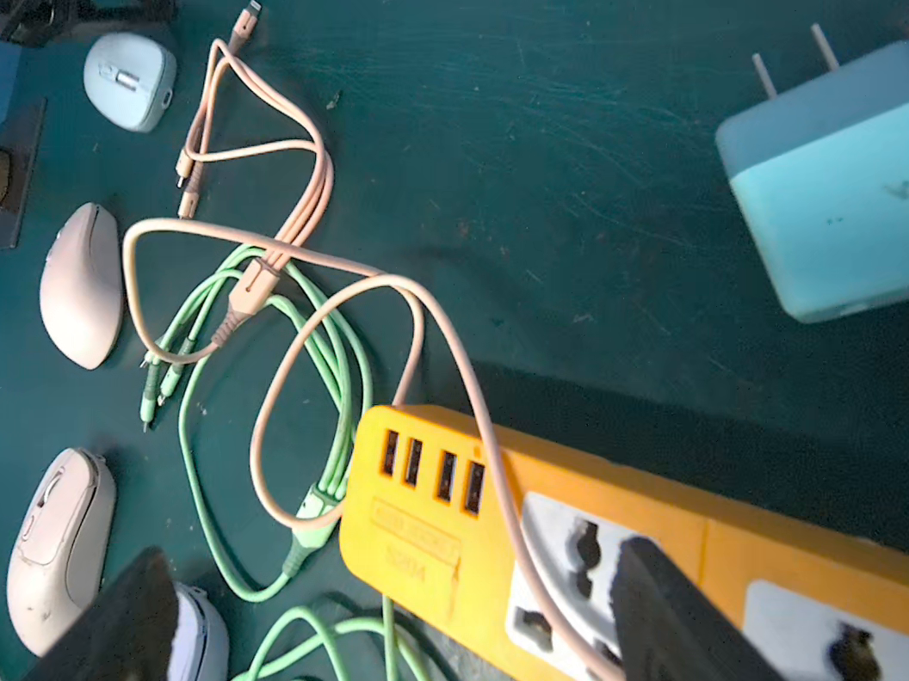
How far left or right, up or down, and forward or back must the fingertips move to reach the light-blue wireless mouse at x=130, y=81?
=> 17.2 centimetres to the left; 1.2 centimetres up; 33.3 centimetres forward
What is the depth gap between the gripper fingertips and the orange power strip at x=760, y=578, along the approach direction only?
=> about 1.5 centimetres
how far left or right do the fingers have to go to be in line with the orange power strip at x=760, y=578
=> 7.5 centimetres to the right
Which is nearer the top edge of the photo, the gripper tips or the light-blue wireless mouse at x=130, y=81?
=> the light-blue wireless mouse at x=130, y=81
